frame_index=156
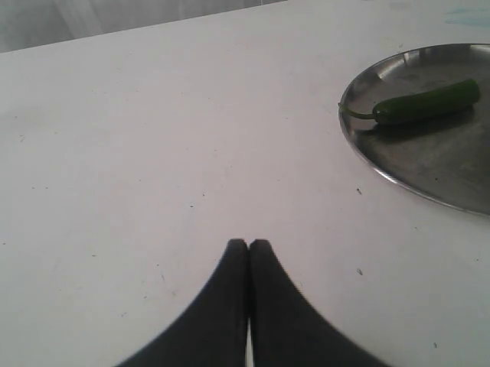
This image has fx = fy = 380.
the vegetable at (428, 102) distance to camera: 34 cm
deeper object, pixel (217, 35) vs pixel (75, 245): pixel (217, 35)
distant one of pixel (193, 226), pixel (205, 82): pixel (205, 82)
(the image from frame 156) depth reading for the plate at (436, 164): 31 cm
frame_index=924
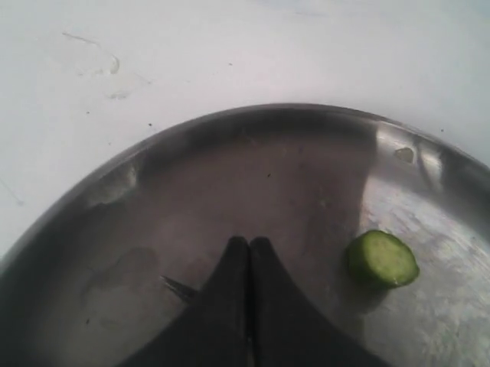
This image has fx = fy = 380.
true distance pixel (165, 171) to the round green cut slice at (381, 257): 9 cm
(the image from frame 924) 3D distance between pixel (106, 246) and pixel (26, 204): 3 cm
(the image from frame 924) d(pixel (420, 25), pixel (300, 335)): 26 cm
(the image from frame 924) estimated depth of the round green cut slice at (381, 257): 14 cm
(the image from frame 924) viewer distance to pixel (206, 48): 19 cm
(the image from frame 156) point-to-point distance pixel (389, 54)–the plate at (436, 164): 20 cm
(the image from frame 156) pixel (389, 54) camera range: 46 cm
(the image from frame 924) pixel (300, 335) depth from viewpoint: 7 cm
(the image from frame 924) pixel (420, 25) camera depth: 26 cm
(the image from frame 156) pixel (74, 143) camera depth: 42 cm
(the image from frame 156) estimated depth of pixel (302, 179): 32 cm
